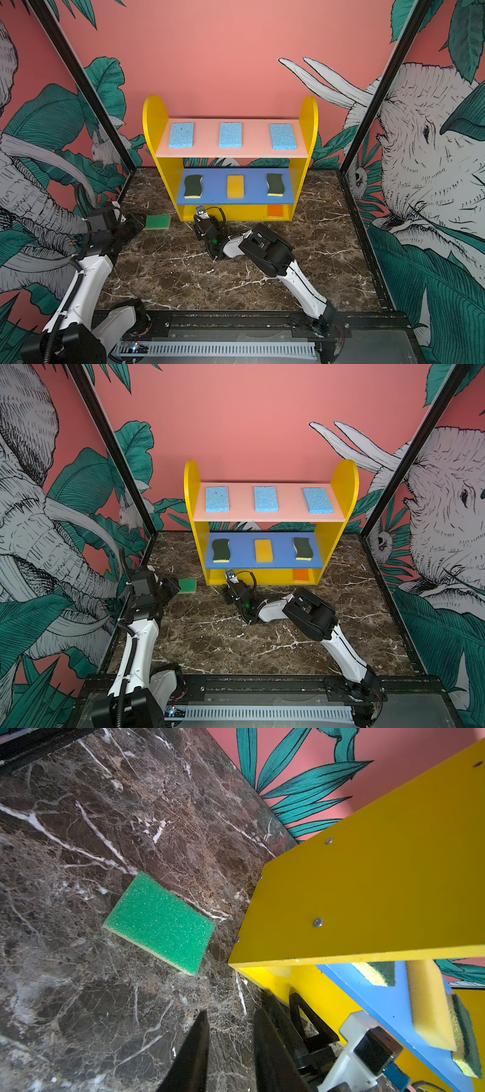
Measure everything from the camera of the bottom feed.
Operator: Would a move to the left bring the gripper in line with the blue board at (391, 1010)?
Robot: No
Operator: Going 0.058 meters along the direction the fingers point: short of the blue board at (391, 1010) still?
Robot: Yes
